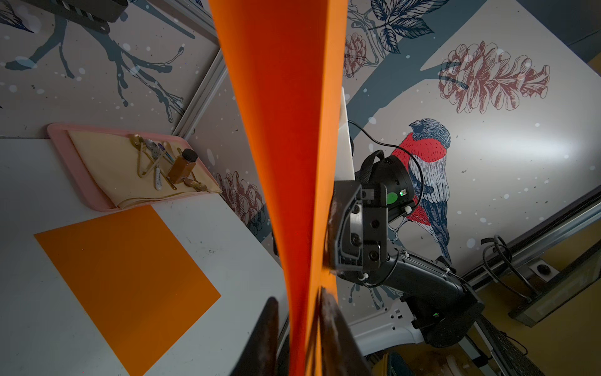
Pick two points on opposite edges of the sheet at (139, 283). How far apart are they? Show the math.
Physical size ~ 29.2 cm
Edges: (94, 219), (178, 339)
Size in pixels = sqrt((178 - 94)**2 + (339 - 219)**2) = 146 px
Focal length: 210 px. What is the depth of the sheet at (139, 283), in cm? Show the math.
Distance from the camera = focal length * physical size / size in pixels = 210 * 29.2 / 146 = 42.0 cm
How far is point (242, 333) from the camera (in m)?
0.501
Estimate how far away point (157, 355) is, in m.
0.372
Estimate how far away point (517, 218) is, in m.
0.569
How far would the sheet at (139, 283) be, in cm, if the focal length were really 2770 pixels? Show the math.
Distance from the camera = focal length * physical size / size in pixels = 2770 * 29.2 / 146 = 554.0 cm
